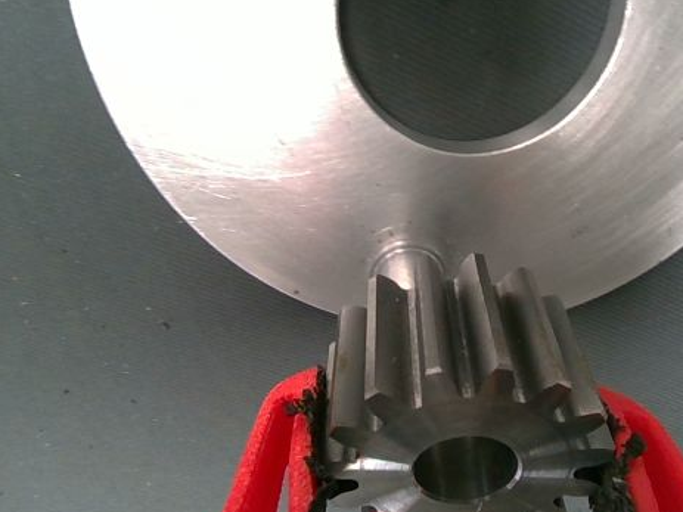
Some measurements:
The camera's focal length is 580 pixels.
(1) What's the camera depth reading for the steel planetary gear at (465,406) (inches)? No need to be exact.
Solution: 3 inches
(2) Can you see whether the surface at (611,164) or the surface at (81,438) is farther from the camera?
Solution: the surface at (81,438)
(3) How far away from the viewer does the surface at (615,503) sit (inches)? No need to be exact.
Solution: 3 inches
